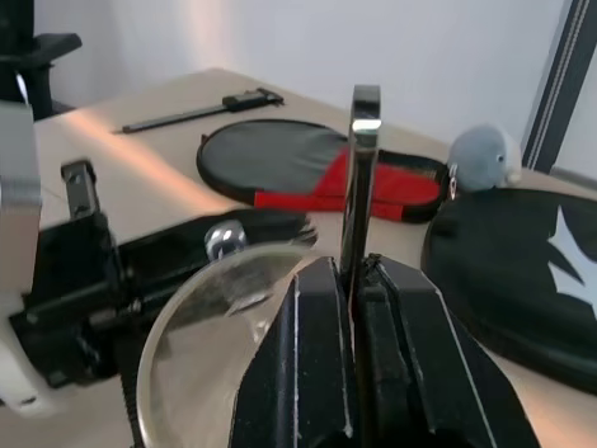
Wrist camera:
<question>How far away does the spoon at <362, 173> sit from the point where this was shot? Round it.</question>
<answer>It's roughly 7 centimeters from the lens.</answer>
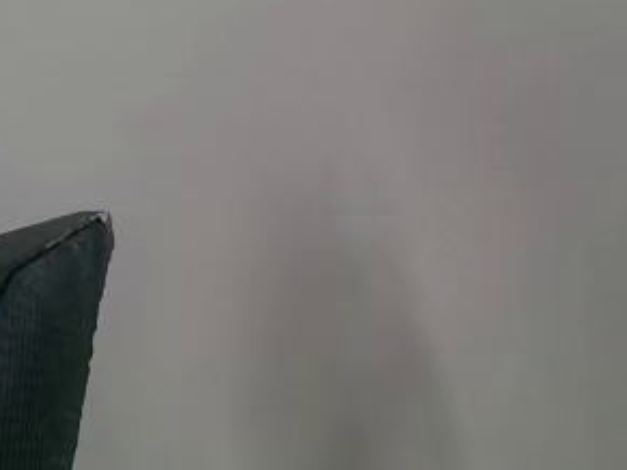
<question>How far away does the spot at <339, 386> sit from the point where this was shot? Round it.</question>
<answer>It's roughly 14 centimeters from the lens.</answer>
